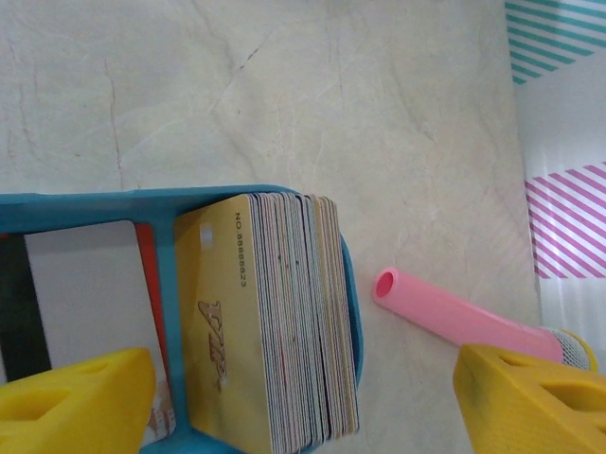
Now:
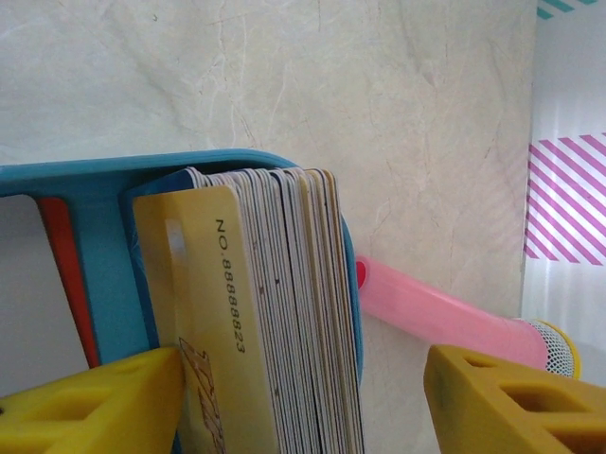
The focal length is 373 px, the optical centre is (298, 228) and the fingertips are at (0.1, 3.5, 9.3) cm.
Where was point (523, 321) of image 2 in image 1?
[538, 327]
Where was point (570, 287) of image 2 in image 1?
[582, 300]
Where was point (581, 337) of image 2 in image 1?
[599, 344]
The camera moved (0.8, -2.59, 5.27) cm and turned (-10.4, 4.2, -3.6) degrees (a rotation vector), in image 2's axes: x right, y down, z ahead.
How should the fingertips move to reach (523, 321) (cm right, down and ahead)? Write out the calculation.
In image 1: (538, 327)
Lens distortion: small
With the camera's turn undone = (538, 327) rotated by (10.4, -4.2, 3.6) degrees = (490, 267)
Disparity in y = 267 - 321 = -54 px
Pixels from centre = 267 - 228 = 39 px
Depth = (focal length · move down - pixels from centre · move ahead) / disparity = (373 · (-2.59) - 39 · 5.27) / (-54) = (-966.07 - 205.53) / (-54) = -1171.6 / (-54) = 21.7 cm
Right of the camera = (x - centre x) · depth / focal length = (523 - 298) · 21.7 / 373 = 13.1 cm
Down from the camera = (y - centre y) · depth / focal length = (321 - 228) · 21.7 / 373 = 5.4 cm
From the fingertips = (right, down, depth) - fingertips = (13.1, 5.4, 21.7) - (0.1, 3.5, 9.3) = (13.0, 1.9, 12.4) cm
Between the fingers? no
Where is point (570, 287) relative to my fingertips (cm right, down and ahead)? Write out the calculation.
In image 1: (582, 300)
Lens distortion: small
With the camera's turn undone = (582, 300) rotated by (10.4, -4.2, 3.6) degrees = (533, 245)
Disparity in y = 245 - 287 = -42 px
Pixels from centre = 245 - 228 = 17 px
Depth = (focal length · move down - pixels from centre · move ahead) / disparity = (373 · (-2.59) - 17 · 5.27) / (-42) = (-966.07 - 89.59) / (-42) = -1055.66 / (-42) = 25.1 cm
Right of the camera ≈ 18.5 cm
Down from the camera ≈ 4.0 cm
From the fingertips = (right, down, depth) - fingertips = (18.5, 4.0, 25.1) - (0.1, 3.5, 9.3) = (18.4, 0.5, 15.8) cm
Between the fingers? no
